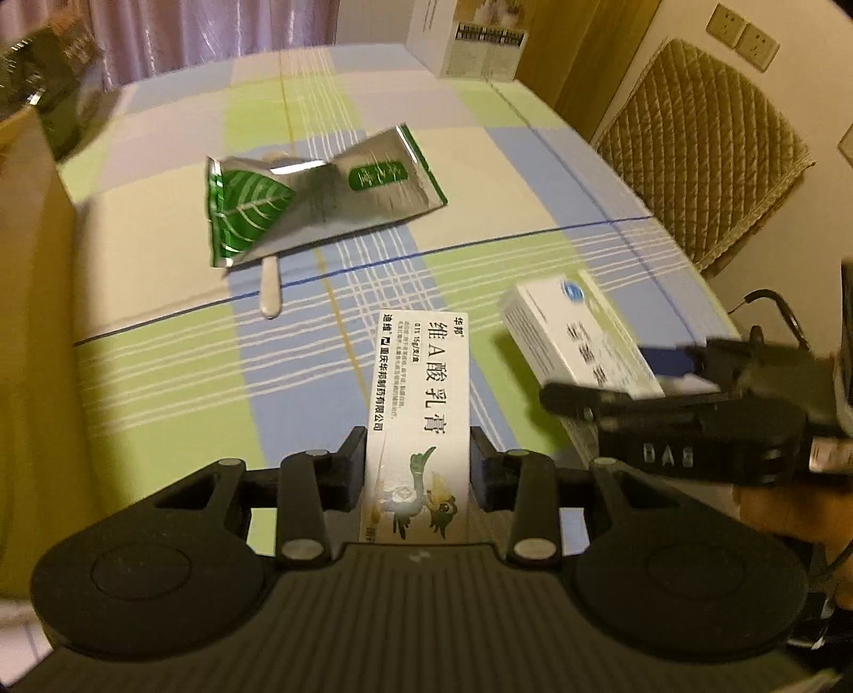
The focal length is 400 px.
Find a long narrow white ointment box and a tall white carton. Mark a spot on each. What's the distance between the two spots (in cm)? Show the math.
Long narrow white ointment box: pixel (420, 404), depth ≈ 13.9 cm
Tall white carton: pixel (464, 38), depth ≈ 42.5 cm
Difference in the image plane ≈ 43.8 cm
Depth difference = 42.5 − 13.9 = 28.6 cm
Distance = √(difference in the image plane² + depth difference²) = √(43.8² + 28.6²) = 52.3 cm
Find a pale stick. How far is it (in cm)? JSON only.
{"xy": [270, 290], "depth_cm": 25.7}
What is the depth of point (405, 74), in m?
0.47
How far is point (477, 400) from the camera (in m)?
0.25
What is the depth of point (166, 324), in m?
0.23
